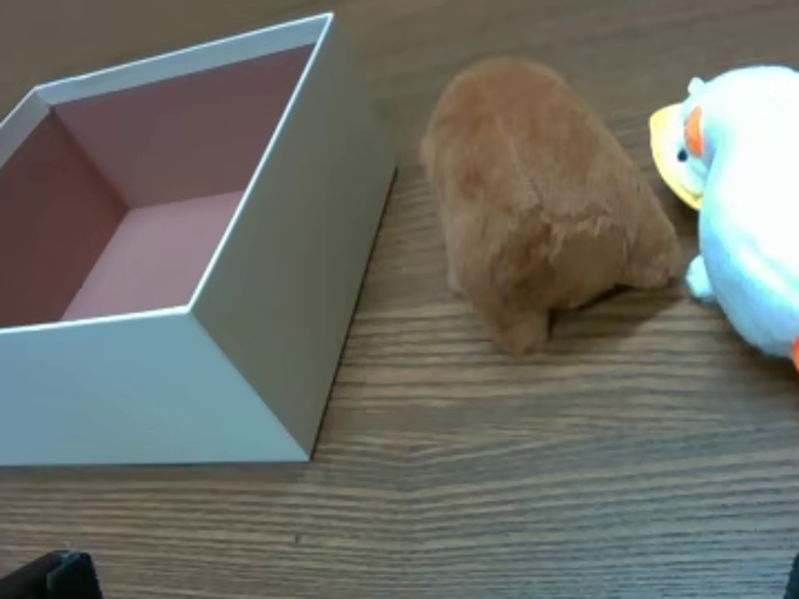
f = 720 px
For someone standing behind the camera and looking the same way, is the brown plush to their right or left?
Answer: right
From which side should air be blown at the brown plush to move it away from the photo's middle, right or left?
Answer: left
